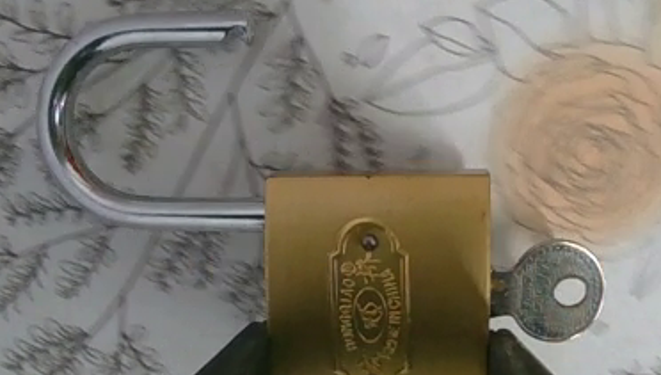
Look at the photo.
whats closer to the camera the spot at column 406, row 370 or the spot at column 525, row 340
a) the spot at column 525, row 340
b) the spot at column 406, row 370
b)

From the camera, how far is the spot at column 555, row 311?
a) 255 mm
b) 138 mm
b)

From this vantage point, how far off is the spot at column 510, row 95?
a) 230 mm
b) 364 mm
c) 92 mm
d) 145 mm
d)

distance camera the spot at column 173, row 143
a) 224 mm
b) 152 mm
b)

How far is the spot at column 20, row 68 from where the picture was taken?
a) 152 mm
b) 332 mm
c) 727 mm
a)

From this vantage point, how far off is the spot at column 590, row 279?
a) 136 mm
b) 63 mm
a)

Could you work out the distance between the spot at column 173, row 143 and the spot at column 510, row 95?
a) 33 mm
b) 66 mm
b)

